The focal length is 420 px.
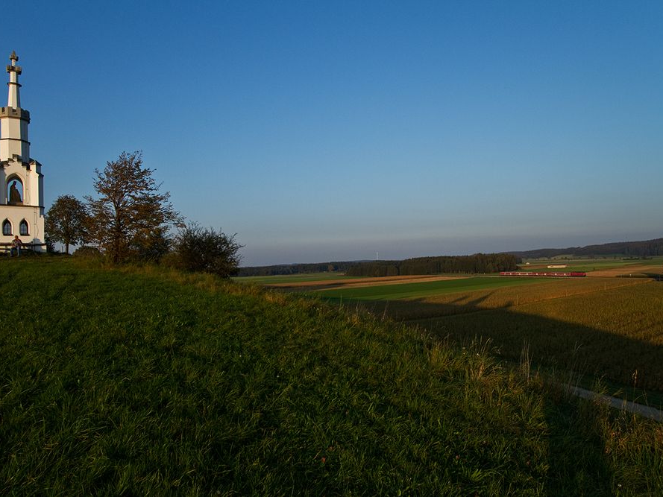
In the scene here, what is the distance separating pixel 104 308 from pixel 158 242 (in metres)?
16.2

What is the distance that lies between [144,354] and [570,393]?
721 centimetres

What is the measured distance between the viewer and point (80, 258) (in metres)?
20.3

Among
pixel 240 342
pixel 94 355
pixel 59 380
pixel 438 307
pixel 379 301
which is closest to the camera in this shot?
pixel 59 380

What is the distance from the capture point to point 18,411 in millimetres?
4382

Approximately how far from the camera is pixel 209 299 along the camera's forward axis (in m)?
10.8

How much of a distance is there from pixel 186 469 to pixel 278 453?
3.16ft

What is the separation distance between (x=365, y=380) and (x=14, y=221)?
30.4 m

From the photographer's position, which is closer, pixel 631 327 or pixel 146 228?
pixel 146 228

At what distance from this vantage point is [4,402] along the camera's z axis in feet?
14.8

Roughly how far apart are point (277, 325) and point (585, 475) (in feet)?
19.1

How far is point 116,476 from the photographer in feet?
11.9

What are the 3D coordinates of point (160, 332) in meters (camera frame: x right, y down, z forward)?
(-3.13, 1.55, 7.50)

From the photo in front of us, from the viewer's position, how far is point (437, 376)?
23.2 feet

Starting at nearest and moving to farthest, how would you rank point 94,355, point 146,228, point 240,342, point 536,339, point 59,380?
point 59,380, point 94,355, point 240,342, point 146,228, point 536,339

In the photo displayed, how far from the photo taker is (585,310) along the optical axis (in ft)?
124

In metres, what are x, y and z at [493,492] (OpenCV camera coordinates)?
(1.57, 2.38, 4.12)

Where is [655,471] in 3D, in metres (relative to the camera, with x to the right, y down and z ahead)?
(3.76, 2.59, 4.97)

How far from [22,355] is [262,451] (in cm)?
418

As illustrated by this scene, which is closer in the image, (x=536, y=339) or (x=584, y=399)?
(x=584, y=399)

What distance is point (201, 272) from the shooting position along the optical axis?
1897cm

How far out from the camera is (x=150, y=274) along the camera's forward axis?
1536 cm

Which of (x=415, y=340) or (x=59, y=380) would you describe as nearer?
(x=59, y=380)
